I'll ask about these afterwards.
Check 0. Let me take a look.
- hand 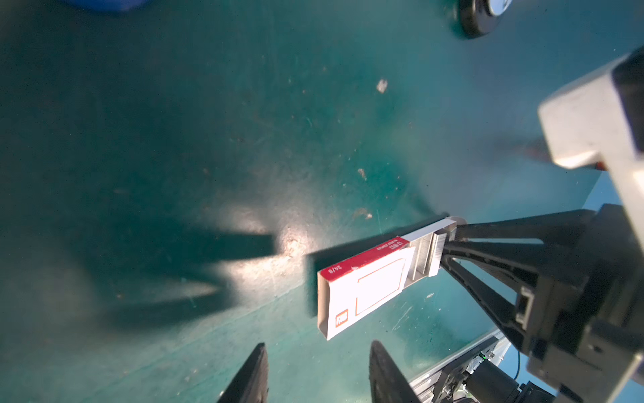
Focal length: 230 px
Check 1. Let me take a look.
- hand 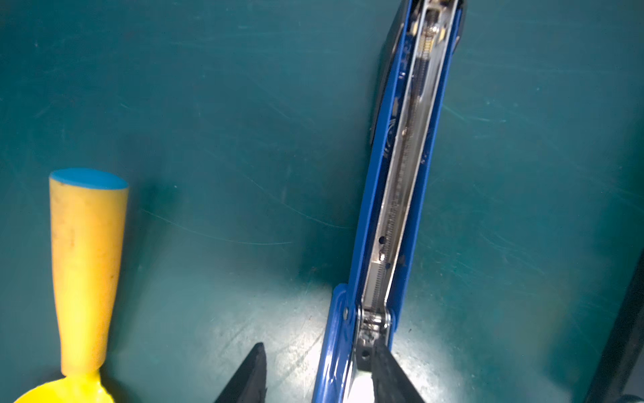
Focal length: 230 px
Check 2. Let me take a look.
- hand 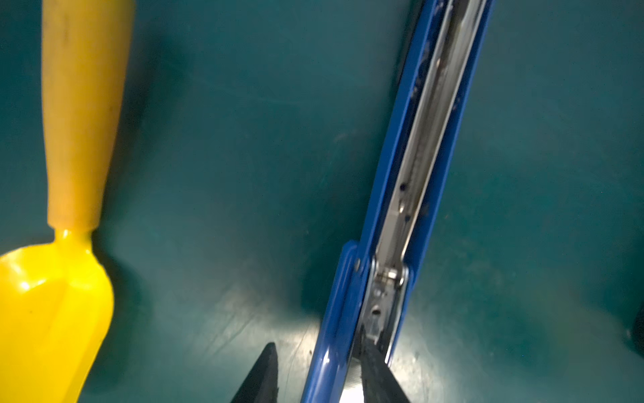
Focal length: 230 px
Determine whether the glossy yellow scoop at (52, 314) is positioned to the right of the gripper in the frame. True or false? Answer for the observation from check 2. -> false
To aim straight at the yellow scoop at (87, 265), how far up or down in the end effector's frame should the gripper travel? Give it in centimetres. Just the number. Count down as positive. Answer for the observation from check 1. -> -2.1
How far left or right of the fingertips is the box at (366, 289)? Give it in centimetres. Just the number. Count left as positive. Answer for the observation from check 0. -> -2.9
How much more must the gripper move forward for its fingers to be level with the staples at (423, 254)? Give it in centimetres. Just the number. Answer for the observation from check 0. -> 7.3
